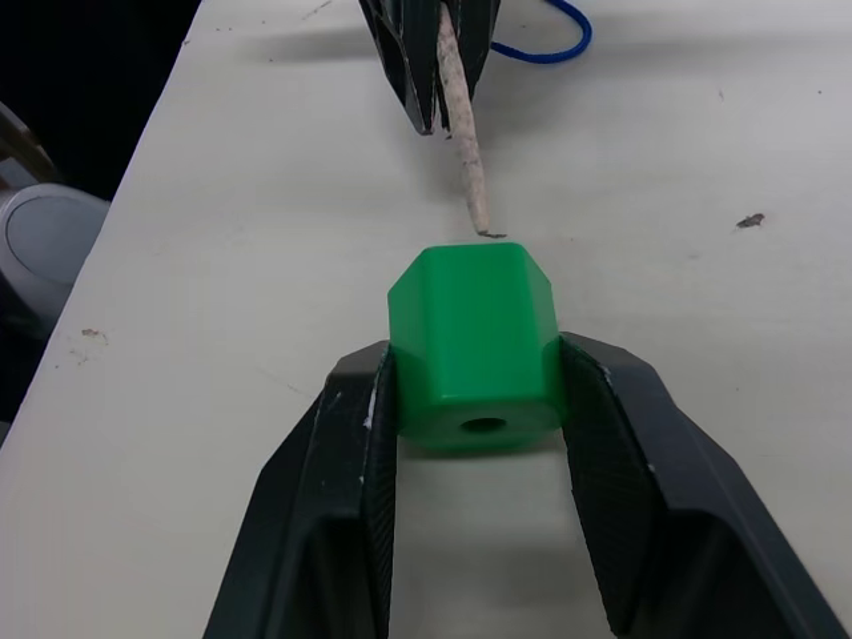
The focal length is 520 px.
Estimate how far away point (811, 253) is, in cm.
11.1
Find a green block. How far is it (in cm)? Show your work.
Location: (474, 333)
Edge pixels: (467, 246), (483, 447)
Apparent span = √((483 − 467)² + (447 − 246)²) = 202 px
Physical span ≈ 3.5 cm
Distance = focal length × physical span / apparent span = 520 × 3.5 / 202 = 9.0 cm
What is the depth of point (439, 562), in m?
0.09
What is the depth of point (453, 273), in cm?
8.7
